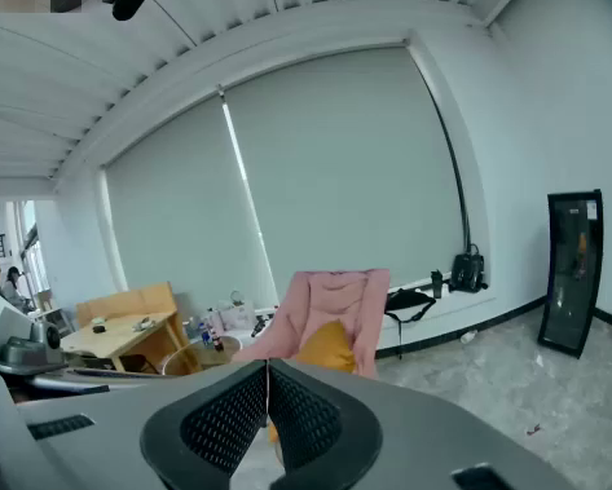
Q: How far into the scene is the point at (206, 301), counting from the camera?
A: 1.64m
Q: What's the depth to the point at (219, 198)?
A: 1.52m
Q: Distance of the pillow from camera < 0.29m?
A: No
